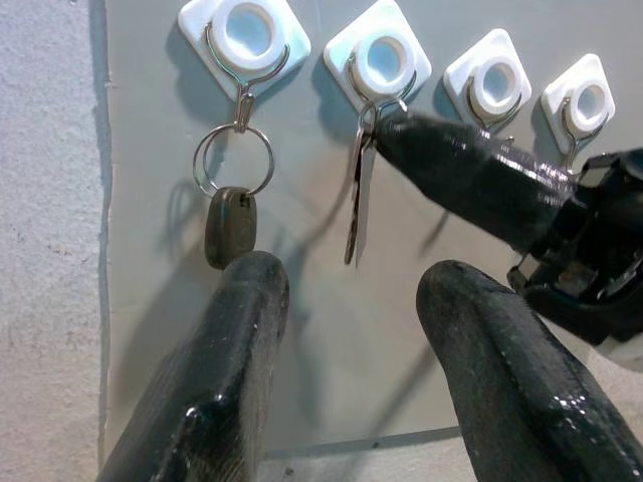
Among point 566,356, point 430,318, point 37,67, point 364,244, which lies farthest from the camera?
point 364,244

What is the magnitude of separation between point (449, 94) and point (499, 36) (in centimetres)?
3.2

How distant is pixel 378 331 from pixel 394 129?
0.353 ft

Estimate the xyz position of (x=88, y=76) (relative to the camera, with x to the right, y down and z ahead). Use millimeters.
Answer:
(-86, -58, 144)

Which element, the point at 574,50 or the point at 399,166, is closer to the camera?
the point at 399,166

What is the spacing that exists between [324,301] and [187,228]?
0.070 meters

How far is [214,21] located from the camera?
0.146 meters

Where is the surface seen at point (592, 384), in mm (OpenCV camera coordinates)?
(40, 22, 61)

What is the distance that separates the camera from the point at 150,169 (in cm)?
15.5

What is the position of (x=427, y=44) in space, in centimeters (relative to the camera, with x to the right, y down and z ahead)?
(4.3, -8.4, 17.6)

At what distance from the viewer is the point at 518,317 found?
7.1cm

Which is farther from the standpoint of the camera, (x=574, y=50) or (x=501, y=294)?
(x=574, y=50)

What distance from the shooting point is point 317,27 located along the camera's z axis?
6.35 inches

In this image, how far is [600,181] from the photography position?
12.3 centimetres

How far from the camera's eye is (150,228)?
0.160 m

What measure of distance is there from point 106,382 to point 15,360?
0.034 metres

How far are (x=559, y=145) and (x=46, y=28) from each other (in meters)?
0.232

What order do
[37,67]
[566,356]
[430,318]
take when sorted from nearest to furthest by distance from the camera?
[566,356] → [430,318] → [37,67]

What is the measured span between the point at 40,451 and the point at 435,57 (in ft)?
0.786

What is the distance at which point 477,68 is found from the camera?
18.4 centimetres

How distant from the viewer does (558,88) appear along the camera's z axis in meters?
0.203

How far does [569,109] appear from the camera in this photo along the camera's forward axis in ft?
0.674
